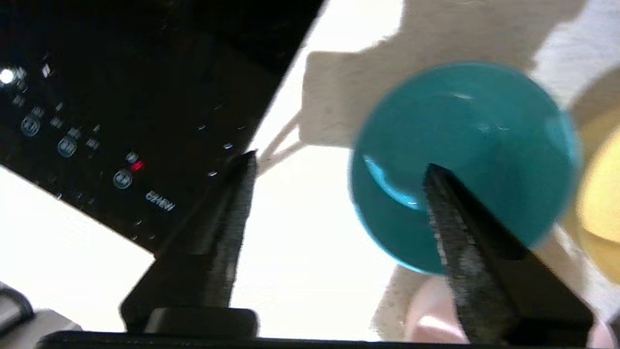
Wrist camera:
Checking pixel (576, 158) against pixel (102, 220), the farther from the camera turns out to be pixel (102, 220).
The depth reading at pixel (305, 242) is 231 mm.
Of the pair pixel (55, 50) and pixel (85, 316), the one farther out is pixel (85, 316).
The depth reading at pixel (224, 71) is 209 mm.
